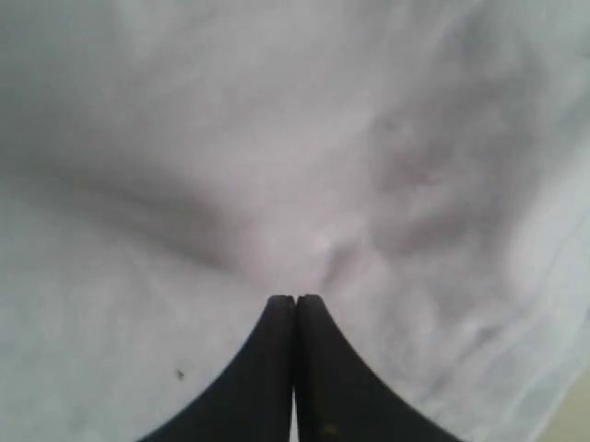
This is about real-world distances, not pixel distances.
Pixel x=152, y=73 and pixel x=195, y=146 are 0.026 m apart.
The distance between the lens and pixel x=195, y=146 is 0.143 m.
Pixel x=512, y=24 sits 0.124 m from the camera.
The camera sees pixel x=411, y=138 at a depth of 0.134 m.
In this image, the depth of pixel x=509, y=294 is roughly 0.140 m.
The actual distance between pixel x=356, y=238 and pixel x=180, y=53 is close to 0.078 m.
From where the picture was taken, pixel x=180, y=53 is about 0.138 m away.
